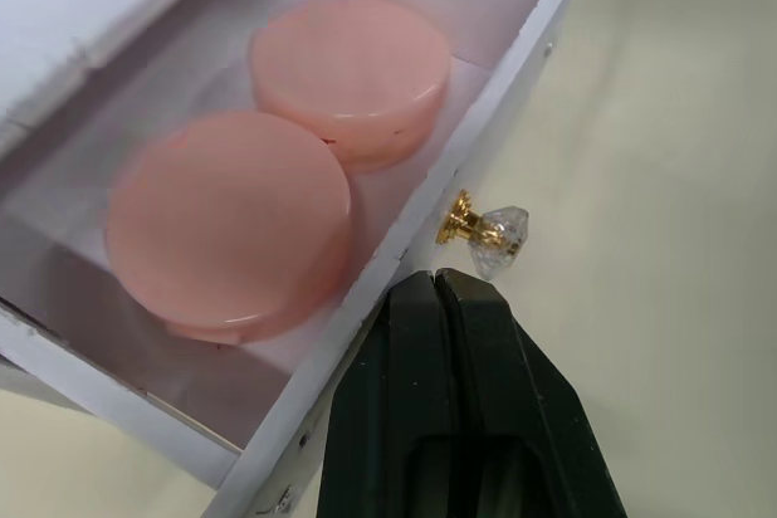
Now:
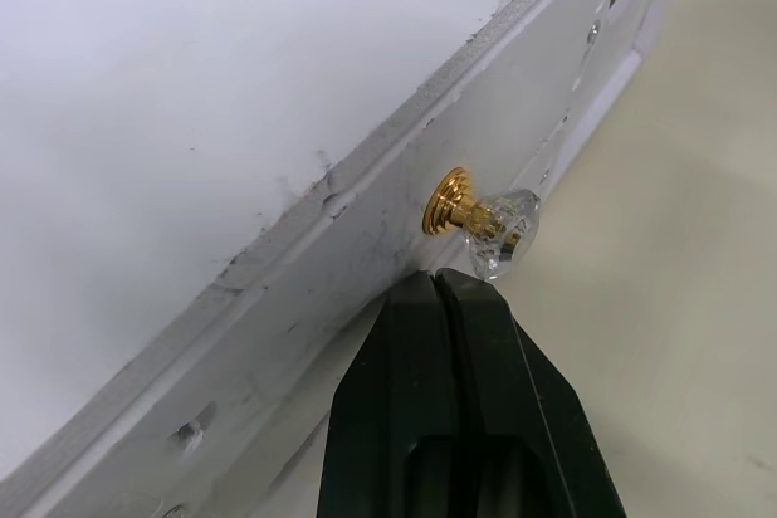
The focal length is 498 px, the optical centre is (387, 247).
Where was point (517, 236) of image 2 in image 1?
moved
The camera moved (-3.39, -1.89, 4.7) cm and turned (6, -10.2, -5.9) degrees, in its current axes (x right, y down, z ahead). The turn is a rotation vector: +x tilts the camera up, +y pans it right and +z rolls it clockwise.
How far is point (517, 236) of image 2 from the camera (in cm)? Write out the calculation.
Same point in image 1: it moved, so can't triangulate
Depth ≈ 8.8 cm
